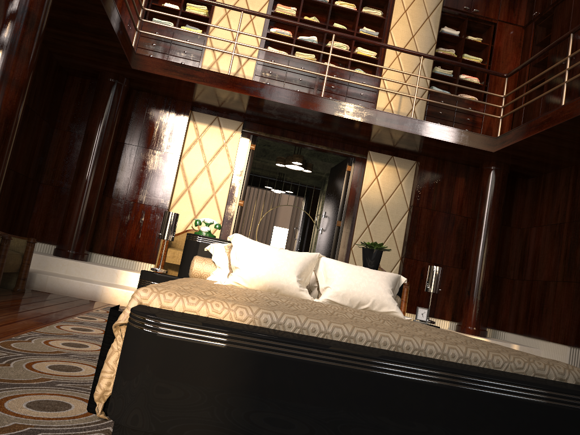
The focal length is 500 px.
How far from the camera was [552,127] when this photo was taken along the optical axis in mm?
4366

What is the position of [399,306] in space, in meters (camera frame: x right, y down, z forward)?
(0.72, 0.58, 3.28)

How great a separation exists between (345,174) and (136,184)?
7.91 feet

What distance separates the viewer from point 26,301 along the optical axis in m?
3.44

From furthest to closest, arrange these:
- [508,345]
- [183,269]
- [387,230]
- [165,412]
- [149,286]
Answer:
[387,230]
[508,345]
[183,269]
[149,286]
[165,412]

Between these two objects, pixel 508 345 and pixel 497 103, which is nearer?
pixel 508 345

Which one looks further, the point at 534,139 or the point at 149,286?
the point at 534,139

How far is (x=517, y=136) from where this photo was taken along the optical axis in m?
4.90

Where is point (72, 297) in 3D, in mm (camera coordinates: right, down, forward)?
(-1805, 664, 4163)

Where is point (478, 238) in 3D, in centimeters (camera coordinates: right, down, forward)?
(207, 23, 553)

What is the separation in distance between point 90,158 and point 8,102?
2.15 m

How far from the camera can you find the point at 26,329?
8.07 feet

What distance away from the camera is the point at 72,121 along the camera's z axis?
213 inches

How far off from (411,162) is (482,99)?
1312mm

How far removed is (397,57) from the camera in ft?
19.9

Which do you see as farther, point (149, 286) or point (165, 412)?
point (149, 286)

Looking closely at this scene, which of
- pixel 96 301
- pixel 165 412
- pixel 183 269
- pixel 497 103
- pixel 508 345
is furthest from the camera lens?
pixel 497 103

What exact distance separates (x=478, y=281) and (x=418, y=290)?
0.66 meters

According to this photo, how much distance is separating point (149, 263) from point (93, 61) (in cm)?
212

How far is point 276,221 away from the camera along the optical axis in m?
7.61

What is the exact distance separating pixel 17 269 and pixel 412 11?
203 inches

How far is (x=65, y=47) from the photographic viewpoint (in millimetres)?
4700

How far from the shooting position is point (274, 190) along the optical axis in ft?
25.1
